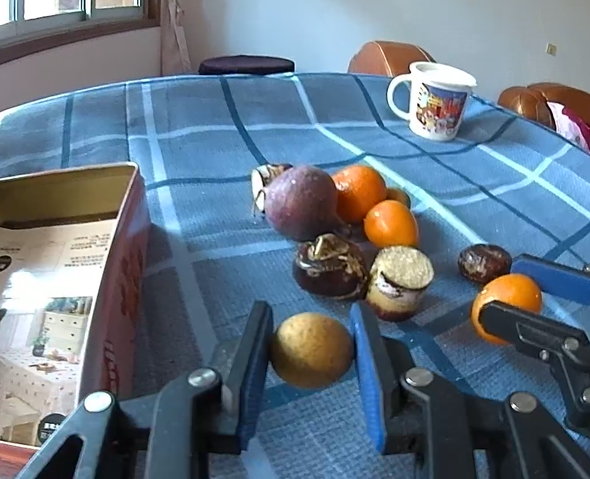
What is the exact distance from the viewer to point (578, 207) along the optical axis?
1.009ft

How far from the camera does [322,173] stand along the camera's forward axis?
0.23m

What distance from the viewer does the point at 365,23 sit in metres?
2.06

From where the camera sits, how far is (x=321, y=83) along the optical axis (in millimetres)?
461

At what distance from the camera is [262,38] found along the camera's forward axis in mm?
2197

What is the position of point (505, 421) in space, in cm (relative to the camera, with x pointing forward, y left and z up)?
(5.9, -4.6, -4.1)

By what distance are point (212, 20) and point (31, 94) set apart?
157.8 cm

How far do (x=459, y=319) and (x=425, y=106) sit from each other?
343 mm

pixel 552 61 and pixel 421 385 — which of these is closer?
pixel 421 385

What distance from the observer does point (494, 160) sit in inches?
15.61

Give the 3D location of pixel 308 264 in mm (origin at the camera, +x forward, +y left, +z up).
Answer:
(189, -8, -14)

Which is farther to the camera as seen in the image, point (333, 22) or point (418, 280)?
point (333, 22)

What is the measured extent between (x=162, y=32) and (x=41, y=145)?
7.093 feet

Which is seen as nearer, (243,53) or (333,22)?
(333,22)

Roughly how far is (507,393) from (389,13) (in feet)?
8.34

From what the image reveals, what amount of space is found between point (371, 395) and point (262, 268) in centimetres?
14.3

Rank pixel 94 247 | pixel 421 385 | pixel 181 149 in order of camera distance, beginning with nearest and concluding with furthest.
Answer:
pixel 421 385 → pixel 94 247 → pixel 181 149

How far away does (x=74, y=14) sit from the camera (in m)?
1.17

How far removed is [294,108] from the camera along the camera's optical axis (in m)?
0.43

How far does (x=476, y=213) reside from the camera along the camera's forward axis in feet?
0.95

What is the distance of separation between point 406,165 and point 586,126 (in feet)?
7.98

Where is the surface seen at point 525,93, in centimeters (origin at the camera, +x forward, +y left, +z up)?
(191.4, -163.8, 102.6)

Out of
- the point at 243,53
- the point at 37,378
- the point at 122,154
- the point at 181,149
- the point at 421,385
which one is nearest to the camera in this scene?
the point at 421,385
